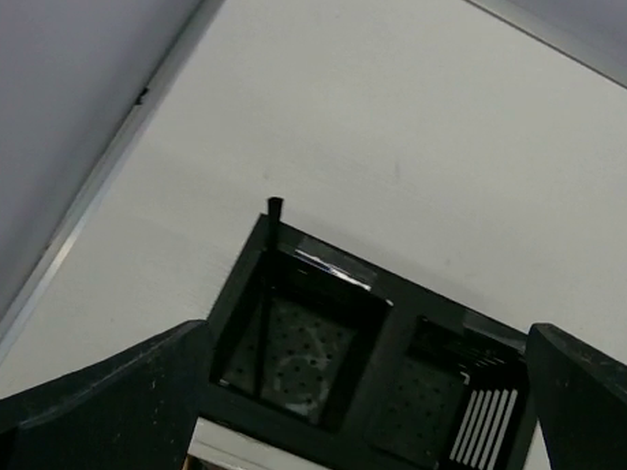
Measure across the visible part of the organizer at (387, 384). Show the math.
Actual size: about 18.2 cm
Edges: (216, 303), (532, 430)
Size in pixels = sqrt((532 - 216)^2 + (430 - 303)^2) = 341 px
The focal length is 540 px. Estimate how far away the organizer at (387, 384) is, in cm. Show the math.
Depth = focal length * actual size / size in pixels = 540 * 18.2 / 341 = 28.8 cm
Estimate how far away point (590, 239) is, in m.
0.48
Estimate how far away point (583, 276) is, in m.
0.47
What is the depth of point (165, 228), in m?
0.40
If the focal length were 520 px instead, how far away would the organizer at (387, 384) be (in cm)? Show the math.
Depth = focal length * actual size / size in pixels = 520 * 18.2 / 341 = 27.8 cm
